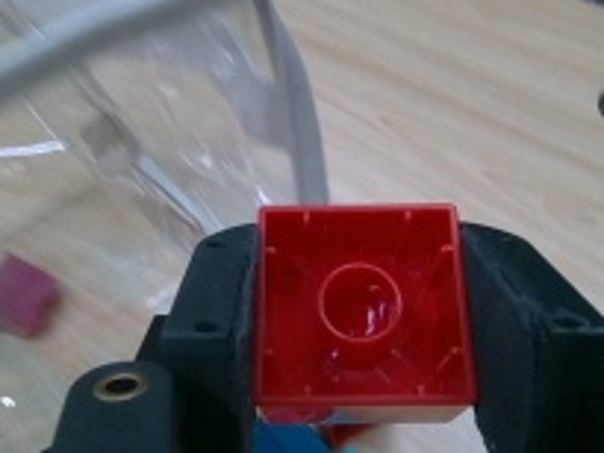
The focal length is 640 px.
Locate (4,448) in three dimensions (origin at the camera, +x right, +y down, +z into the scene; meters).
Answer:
(-0.138, 0.103, 0.294)

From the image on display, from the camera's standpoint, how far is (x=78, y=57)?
137mm

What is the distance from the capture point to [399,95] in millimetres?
412

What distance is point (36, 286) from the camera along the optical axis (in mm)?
329

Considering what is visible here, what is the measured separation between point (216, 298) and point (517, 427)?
4.0 centimetres

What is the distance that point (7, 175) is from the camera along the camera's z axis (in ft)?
1.33

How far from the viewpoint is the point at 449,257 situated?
0.322 feet

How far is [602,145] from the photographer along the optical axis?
370mm

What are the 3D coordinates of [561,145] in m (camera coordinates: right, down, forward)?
(0.151, -0.047, 0.373)

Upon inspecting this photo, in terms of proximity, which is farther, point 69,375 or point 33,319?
point 33,319

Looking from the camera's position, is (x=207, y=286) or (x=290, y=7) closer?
(x=207, y=286)

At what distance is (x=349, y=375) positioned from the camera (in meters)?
0.10

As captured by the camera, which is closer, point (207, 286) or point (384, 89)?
point (207, 286)

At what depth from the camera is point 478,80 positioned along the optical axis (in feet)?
1.36

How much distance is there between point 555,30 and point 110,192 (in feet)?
1.03

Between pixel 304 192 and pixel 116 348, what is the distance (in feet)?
0.56

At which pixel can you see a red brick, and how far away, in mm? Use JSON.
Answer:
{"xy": [357, 310], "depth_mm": 99}

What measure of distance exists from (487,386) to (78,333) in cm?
28.1
